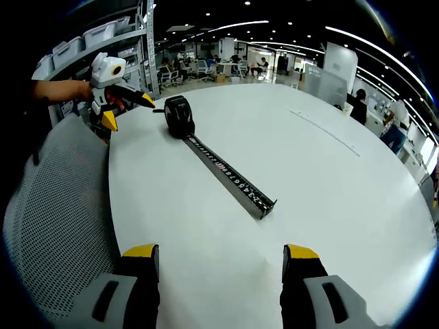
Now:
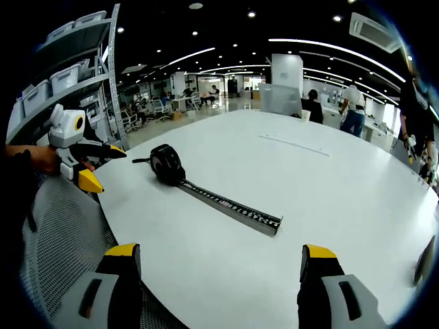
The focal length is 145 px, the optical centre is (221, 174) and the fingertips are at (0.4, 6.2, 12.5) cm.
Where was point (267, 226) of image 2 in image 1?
[254, 205]
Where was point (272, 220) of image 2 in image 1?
[263, 200]
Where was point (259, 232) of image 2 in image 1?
[245, 209]
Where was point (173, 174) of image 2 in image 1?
[182, 126]
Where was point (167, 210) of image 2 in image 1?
[166, 160]
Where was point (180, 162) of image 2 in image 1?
[191, 116]
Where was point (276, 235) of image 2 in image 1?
[262, 219]
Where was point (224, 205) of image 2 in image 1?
[219, 167]
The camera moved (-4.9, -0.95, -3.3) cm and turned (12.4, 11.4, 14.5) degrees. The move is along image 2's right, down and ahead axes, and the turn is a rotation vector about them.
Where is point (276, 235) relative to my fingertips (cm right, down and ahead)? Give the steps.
Match in image 1: (262, 219)
Lens distortion: too large to triangulate
Depth ≈ 20.0 cm
Right of the camera ≈ 8.4 cm
Down from the camera ≈ 9.4 cm
Offset = (right, down, depth) − fingertips = (8.4, 9.4, 20.0) − (0.4, 6.2, 12.5) = (8.0, 3.2, 7.5) cm
Between the fingers? no
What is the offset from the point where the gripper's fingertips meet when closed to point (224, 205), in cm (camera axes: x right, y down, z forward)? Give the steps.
Match in image 1: (219, 167)
Lens distortion: small
With the camera's turn undone = (219, 167) rotated by (-12.4, -11.4, -14.5) degrees = (192, 203)
Parallax in x = 192 − 224 = -32 px
Pixels from centre = 192 − 221 = -29 px
Depth = (focal length × move right − pixels from centre × move ahead) / parallax = (145 × (-4.9) − (-29) × (-3.3)) / (-32) = (-710.5 − 95.7) / (-32) = -806.2 / (-32) = 25.2 cm
Right of the camera = (x − centre x) × depth / focal length = (224 − 221) × 25.2 / 145 = 0.5 cm
Down from the camera = (y − centre y) × depth / focal length = (205 − 174) × 25.2 / 145 = 5.4 cm
Offset = (right, down, depth) − fingertips = (0.5, 5.4, 25.2) − (0.4, 6.2, 12.5) = (0.1, -0.8, 12.7) cm
Between the fingers? no
